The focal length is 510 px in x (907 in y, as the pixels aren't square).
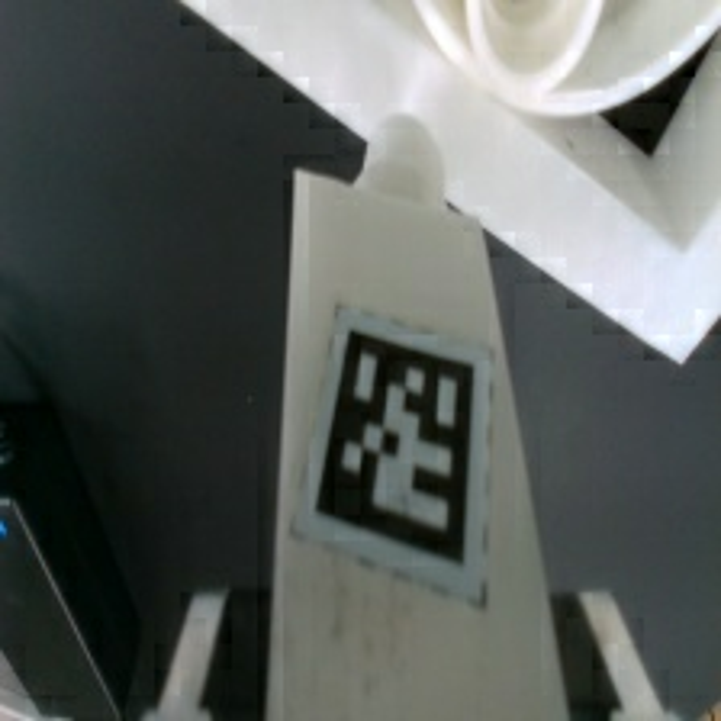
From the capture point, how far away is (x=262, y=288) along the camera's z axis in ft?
0.65

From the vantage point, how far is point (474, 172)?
0.14 metres

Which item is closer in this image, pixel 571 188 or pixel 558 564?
pixel 571 188

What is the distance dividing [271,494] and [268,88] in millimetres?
120

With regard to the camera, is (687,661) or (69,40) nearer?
(69,40)

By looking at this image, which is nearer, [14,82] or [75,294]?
[14,82]

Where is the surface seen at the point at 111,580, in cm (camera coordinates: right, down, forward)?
(-13.7, 6.8, 27.4)

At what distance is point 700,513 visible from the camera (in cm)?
23.3

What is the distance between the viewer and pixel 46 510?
228mm

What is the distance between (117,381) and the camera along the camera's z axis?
0.23m

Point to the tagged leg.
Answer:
(394, 387)

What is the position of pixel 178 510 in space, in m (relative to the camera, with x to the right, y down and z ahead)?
(-0.095, 0.044, 0.258)

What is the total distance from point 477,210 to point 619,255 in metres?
0.04

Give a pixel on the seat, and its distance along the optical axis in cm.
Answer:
(532,40), 13.5 cm

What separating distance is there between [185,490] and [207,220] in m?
0.10

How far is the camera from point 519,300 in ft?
0.64

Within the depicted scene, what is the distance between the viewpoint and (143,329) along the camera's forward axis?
0.21m

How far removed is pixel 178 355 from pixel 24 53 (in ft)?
0.27

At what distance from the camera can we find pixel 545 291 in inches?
7.53
